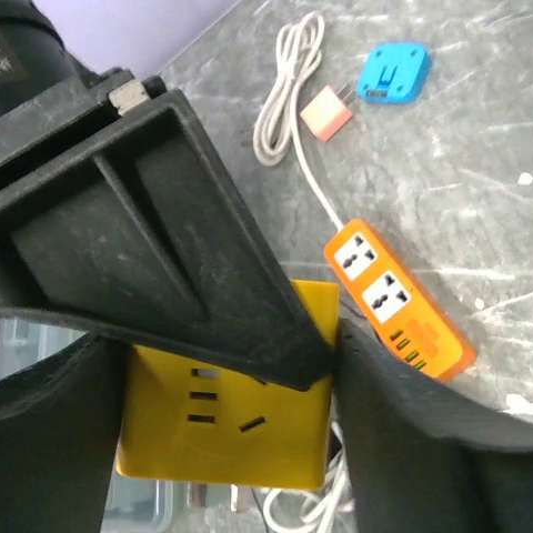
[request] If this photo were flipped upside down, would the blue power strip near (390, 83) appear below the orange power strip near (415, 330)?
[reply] yes
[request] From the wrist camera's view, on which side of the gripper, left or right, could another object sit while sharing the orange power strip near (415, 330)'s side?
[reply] right
